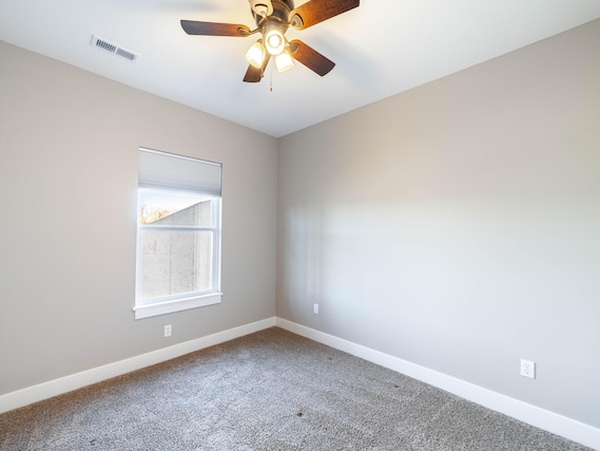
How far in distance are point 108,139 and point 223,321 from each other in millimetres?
2245

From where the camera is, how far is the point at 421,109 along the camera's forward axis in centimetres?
258

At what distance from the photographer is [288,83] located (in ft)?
8.30

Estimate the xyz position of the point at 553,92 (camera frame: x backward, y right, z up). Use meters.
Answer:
(-1.97, 1.75, 0.92)

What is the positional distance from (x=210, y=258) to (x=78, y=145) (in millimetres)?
1667

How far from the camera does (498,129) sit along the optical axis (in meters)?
2.18

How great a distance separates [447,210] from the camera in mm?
2435

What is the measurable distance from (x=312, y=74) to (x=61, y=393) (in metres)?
3.32

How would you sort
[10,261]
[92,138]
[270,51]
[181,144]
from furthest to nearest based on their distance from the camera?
[181,144]
[92,138]
[10,261]
[270,51]

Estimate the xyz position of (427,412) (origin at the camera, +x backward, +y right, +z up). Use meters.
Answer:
(-2.08, 0.94, -1.38)

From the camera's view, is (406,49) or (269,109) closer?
(406,49)

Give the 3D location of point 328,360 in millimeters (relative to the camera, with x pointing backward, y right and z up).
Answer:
(-2872, 288, -1392)

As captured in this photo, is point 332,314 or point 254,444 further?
point 332,314

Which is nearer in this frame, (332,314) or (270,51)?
(270,51)

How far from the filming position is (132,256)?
8.50 feet

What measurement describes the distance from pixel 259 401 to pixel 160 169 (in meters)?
2.35

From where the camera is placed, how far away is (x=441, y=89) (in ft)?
8.08

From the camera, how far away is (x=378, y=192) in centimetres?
289

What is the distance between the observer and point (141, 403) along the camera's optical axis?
6.83ft

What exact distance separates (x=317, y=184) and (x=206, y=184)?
4.35 feet

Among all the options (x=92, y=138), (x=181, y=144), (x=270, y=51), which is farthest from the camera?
(x=181, y=144)

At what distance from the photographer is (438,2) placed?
1683mm

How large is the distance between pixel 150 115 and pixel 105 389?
249cm
